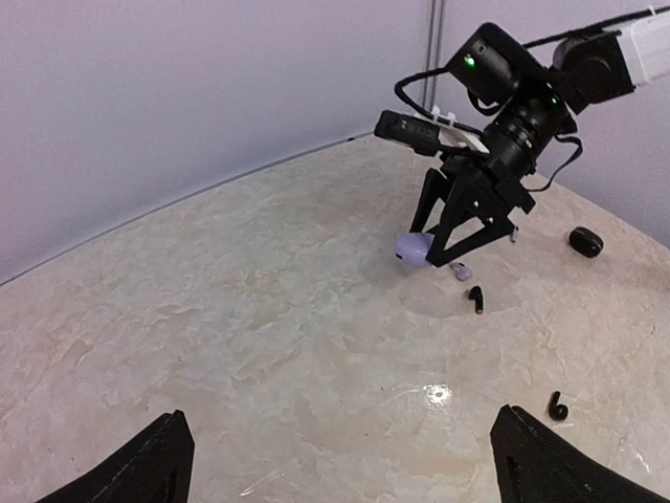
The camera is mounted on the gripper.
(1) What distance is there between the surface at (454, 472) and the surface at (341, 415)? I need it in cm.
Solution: About 10.3 centimetres.
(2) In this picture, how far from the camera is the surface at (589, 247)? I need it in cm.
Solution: 43.5 centimetres or so.
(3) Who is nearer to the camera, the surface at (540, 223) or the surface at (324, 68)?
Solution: The surface at (540, 223) is closer to the camera.
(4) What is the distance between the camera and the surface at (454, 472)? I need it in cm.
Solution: 24.0 centimetres.
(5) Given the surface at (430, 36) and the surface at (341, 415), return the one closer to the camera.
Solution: The surface at (341, 415) sits closer.
